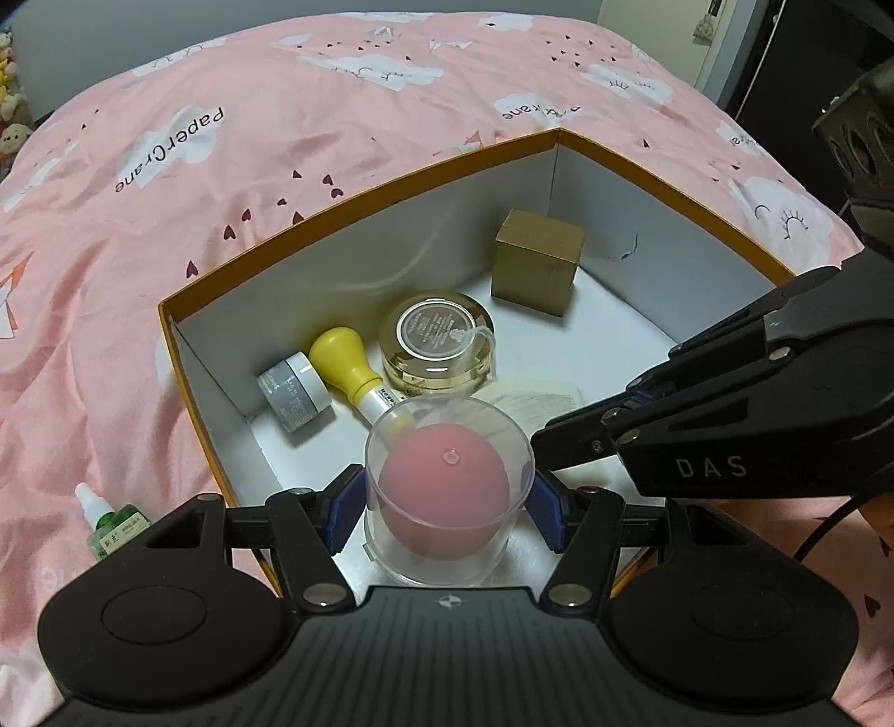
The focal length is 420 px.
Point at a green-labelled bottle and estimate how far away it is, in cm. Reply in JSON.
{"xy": [113, 528], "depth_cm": 17.6}
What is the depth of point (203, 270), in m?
0.251
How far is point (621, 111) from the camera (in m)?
0.577
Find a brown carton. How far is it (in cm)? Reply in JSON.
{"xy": [538, 251], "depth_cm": 26.8}
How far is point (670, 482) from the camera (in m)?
0.089
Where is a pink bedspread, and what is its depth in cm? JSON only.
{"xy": [209, 147], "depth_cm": 37.6}
